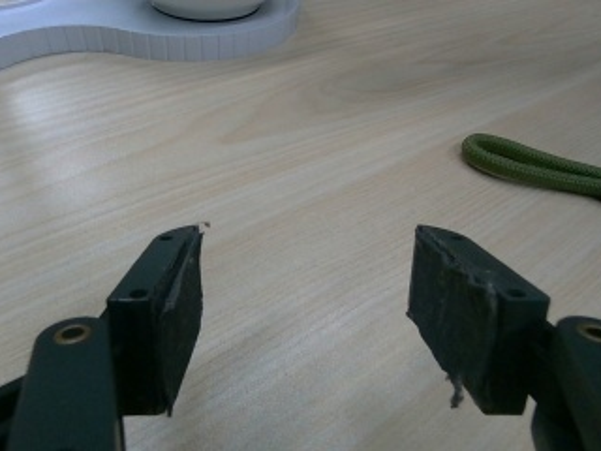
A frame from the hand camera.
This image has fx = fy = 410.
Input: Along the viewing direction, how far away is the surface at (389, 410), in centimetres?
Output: Approximately 11.5 cm
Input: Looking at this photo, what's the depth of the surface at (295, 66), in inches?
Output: Approximately 10.1 in
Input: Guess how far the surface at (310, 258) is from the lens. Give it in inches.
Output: Approximately 5.9 in
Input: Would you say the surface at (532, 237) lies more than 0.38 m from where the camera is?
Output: No
